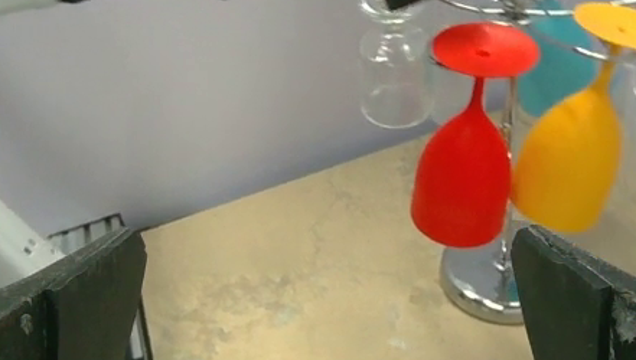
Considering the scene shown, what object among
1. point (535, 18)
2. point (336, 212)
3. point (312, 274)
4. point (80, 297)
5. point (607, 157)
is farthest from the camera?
point (336, 212)

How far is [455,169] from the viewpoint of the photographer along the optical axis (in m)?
0.489

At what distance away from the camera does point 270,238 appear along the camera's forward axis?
0.822 meters

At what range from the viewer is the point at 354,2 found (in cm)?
83.7

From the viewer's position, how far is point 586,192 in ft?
1.582

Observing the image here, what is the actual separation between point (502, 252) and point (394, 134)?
0.326 metres

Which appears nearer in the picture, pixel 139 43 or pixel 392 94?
pixel 392 94

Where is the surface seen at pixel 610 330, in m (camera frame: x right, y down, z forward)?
(0.046, 0.024, 0.097)

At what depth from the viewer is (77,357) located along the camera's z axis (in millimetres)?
111

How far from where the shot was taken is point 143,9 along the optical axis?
0.749m

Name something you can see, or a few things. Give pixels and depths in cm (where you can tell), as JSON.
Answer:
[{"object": "rack", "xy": [491, 284], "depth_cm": 68.3}, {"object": "red glass", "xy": [465, 179]}]

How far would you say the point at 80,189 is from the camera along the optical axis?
85.4 centimetres

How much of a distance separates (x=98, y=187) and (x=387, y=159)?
0.407 m

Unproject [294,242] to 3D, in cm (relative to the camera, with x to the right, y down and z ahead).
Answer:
(-2.9, 8.1, 80.9)

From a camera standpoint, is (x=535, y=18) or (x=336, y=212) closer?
(x=535, y=18)

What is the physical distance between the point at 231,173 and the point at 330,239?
0.668 ft

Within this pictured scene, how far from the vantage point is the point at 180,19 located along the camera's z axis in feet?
2.532

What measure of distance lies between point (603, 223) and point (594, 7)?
369mm
